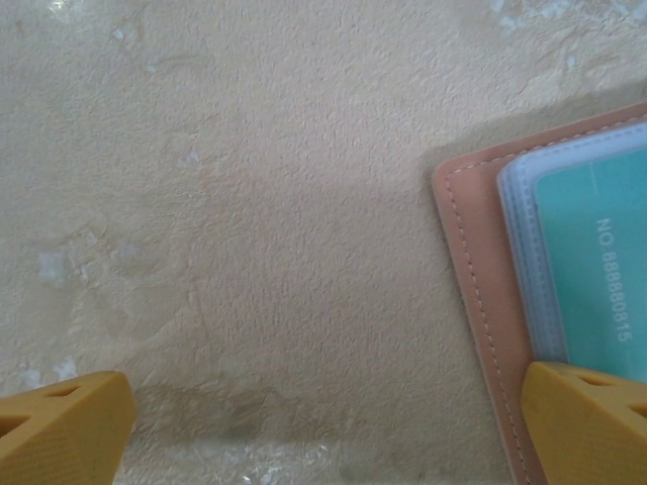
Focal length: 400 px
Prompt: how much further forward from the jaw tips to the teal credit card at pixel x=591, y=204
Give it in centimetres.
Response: I'd say 0.9 cm.

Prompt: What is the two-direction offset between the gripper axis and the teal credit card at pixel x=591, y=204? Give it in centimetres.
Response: Go 5.7 cm to the right and 4.2 cm up.

